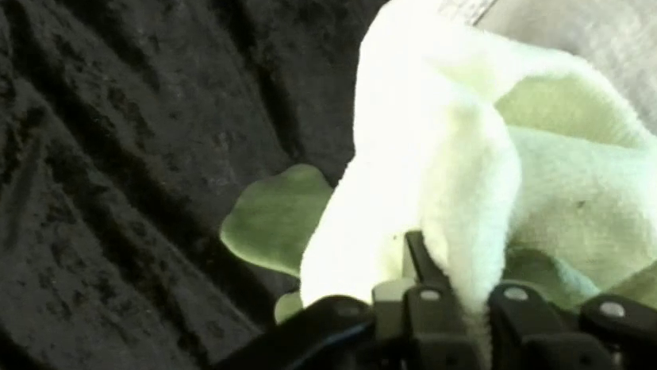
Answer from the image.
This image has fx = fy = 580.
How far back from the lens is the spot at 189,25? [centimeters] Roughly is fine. 30 cm
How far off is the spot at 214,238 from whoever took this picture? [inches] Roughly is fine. 13 in
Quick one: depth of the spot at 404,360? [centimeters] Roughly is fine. 10 cm
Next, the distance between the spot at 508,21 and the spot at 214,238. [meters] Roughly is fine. 0.19 m
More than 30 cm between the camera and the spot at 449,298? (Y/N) N
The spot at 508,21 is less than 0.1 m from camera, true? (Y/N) N
